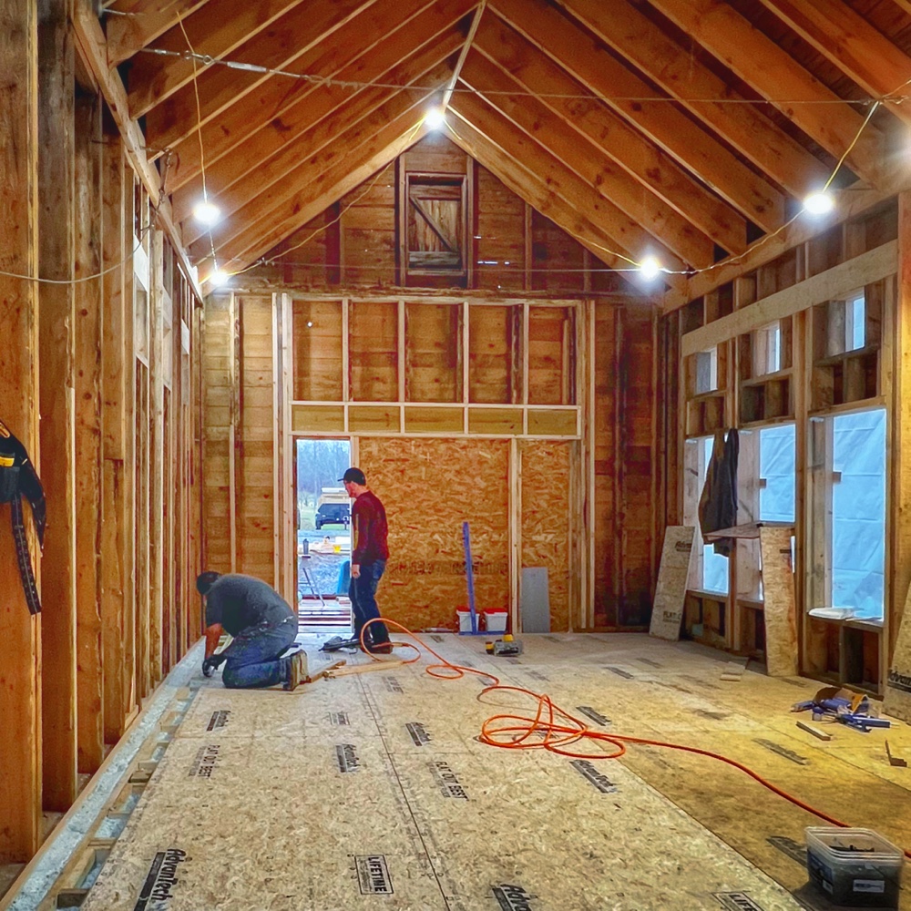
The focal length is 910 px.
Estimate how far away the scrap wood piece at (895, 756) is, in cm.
472.3
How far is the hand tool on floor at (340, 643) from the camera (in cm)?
837.9
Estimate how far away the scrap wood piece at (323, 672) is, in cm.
690.8
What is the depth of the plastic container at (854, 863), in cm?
296.7
